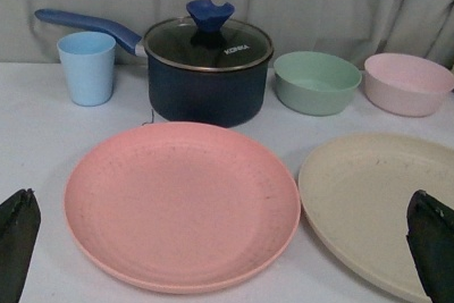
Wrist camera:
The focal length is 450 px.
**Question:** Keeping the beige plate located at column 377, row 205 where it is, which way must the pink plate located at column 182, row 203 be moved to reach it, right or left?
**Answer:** right

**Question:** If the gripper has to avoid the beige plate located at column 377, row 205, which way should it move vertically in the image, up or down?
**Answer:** up

